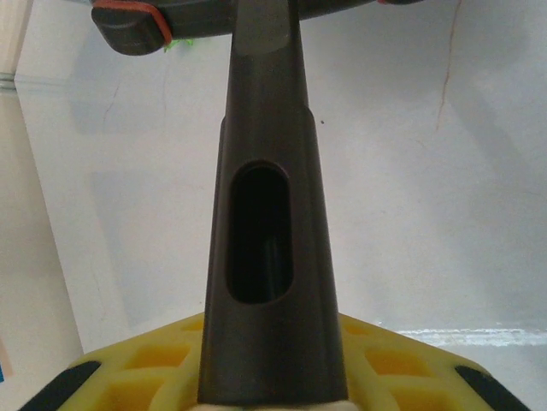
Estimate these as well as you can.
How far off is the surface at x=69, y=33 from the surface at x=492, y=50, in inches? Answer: approx 21.9in
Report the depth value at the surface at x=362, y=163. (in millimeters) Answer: Depth: 203mm.
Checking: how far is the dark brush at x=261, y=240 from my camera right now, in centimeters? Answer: Somewhere near 6.4cm.
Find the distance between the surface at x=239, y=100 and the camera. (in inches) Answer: Looks like 2.9in.
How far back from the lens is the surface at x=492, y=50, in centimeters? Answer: Estimated at 15.0cm.
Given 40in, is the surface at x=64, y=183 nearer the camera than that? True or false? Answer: True.
